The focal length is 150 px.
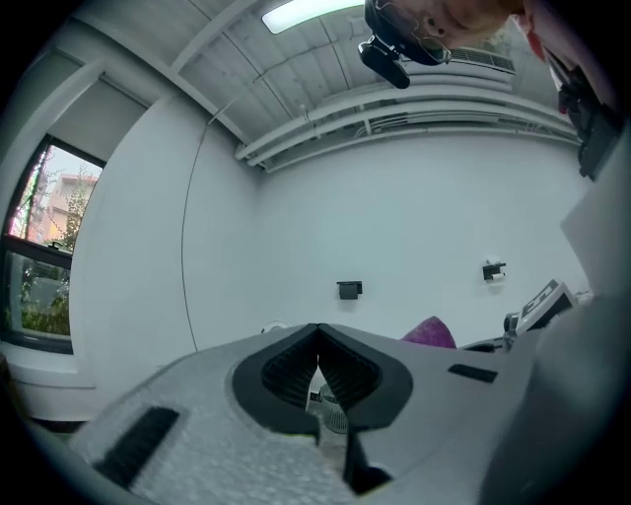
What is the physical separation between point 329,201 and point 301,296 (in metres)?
0.936

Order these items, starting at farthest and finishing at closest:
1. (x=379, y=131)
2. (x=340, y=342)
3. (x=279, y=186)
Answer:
(x=279, y=186) → (x=379, y=131) → (x=340, y=342)

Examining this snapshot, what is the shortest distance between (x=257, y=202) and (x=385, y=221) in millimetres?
1543

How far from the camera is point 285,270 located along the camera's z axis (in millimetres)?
1429

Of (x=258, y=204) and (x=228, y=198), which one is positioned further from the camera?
(x=258, y=204)

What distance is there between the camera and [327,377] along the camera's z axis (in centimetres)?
9.0

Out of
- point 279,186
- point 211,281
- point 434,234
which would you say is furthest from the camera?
point 279,186

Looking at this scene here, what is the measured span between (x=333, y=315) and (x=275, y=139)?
2162 mm

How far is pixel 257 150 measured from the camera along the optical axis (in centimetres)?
163.0

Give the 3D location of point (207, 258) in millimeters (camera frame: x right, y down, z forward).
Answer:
(-961, 71, 1152)

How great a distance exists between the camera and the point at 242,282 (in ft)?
4.800

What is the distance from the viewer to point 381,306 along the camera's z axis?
3.397ft

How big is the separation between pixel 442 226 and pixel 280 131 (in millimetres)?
1730

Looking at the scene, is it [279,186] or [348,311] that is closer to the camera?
[348,311]

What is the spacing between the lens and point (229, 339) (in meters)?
1.181

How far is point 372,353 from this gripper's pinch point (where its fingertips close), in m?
0.050

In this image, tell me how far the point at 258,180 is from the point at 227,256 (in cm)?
118.8

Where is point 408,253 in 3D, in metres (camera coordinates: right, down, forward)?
(0.714, 0.024, 1.033)

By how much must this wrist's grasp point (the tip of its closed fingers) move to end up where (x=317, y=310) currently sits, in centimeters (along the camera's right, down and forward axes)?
(1.2, 45.5, 111.0)

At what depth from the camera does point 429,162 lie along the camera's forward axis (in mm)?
1084

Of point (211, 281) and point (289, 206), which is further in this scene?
point (289, 206)

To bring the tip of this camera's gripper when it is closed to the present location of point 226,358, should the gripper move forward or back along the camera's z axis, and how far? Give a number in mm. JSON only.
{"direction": "back", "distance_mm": 52}

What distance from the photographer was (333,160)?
150.7cm

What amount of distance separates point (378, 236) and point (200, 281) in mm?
1528

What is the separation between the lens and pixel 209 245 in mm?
1183

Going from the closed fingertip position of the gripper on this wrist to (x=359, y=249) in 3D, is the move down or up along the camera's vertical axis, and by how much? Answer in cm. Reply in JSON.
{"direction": "up", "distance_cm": 6.9}

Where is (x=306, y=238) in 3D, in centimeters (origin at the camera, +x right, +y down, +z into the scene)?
(-9.1, -12.2, 141.4)
